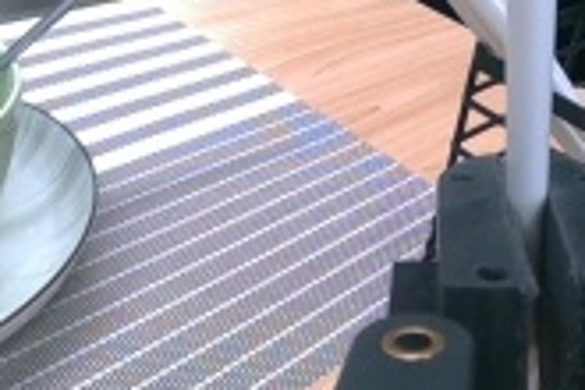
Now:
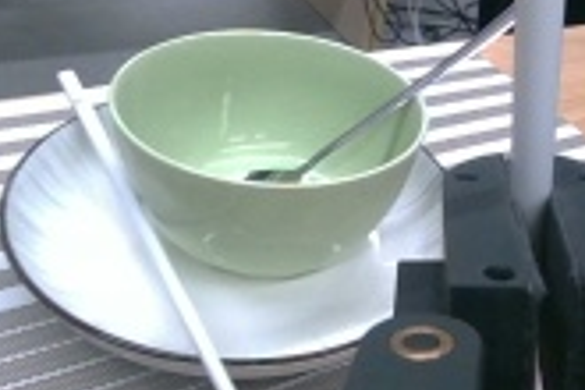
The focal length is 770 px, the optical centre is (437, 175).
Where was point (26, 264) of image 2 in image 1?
out of view
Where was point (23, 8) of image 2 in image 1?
out of view
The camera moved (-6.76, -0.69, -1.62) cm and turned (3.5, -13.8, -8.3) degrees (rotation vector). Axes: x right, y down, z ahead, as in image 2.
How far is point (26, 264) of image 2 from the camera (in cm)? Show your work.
Match in image 1: out of view, so can't triangulate
Depth by eye ≈ 26.6 cm
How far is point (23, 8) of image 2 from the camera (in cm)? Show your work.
Match in image 1: out of view, so can't triangulate
Depth by eye ≈ 165.8 cm
